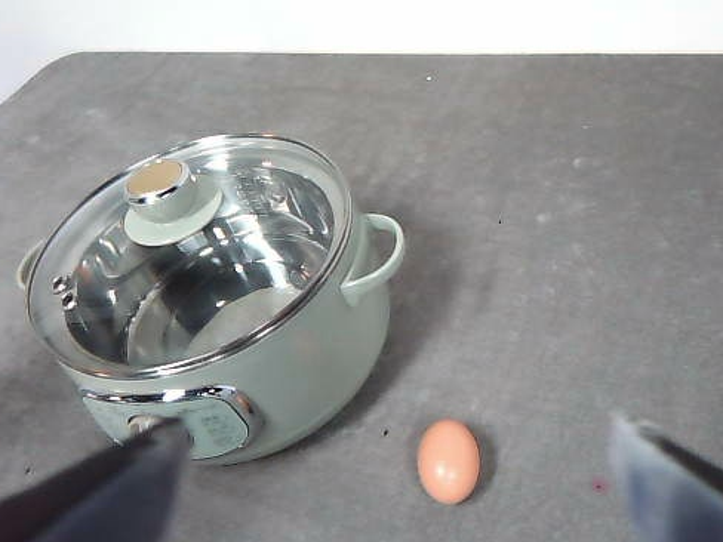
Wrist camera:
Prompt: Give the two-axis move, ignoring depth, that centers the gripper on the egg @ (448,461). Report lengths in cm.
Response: Right 2.3 centimetres, then down 18.4 centimetres

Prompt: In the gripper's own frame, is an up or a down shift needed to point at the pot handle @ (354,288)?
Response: Down

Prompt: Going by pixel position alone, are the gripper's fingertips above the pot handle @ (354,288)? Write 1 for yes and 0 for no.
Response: 0

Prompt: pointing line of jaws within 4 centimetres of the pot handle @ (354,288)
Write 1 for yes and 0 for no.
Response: 0

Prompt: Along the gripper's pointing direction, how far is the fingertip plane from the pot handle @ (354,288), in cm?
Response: 30.5 centimetres

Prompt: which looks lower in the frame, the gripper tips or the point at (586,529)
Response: The point at (586,529)

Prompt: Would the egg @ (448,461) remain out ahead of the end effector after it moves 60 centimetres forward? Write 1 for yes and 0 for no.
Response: 0

